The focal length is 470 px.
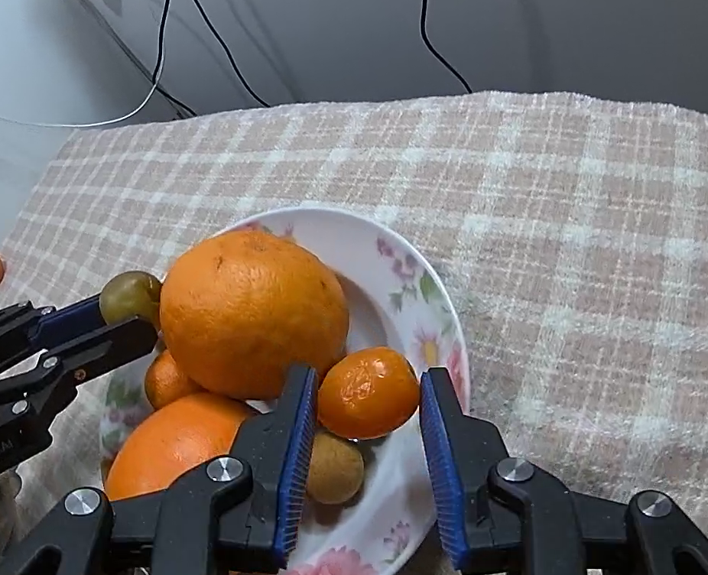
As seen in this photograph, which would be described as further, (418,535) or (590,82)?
(590,82)

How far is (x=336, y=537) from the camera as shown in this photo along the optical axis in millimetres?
152

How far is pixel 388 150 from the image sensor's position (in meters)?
0.252

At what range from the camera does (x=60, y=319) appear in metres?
0.195

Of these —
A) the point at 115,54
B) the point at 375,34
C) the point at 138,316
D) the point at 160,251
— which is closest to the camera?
the point at 138,316

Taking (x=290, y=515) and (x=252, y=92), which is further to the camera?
(x=252, y=92)

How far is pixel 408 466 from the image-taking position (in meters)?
0.147

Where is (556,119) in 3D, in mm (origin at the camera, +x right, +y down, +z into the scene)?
(103, -84, 212)

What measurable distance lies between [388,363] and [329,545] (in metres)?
0.077

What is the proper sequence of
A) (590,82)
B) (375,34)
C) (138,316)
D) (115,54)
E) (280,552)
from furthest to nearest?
(115,54) → (375,34) → (590,82) → (138,316) → (280,552)

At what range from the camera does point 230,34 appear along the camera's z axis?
0.475 m

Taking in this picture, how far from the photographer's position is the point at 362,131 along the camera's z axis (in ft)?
0.881

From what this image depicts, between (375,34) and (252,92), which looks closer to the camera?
(375,34)

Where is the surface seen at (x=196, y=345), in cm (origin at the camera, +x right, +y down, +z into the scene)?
(-5.2, 1.9, 15.0)

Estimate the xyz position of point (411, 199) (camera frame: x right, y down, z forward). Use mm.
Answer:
(29, -43, 230)

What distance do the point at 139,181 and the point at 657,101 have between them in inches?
17.80

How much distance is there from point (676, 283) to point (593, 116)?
0.099 m

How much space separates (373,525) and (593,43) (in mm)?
376

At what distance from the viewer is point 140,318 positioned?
0.610 feet

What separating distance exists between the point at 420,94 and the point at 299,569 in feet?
1.445

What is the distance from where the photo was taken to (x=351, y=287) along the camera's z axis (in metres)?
0.197

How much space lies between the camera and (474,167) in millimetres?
222

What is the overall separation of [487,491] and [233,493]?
0.146 feet
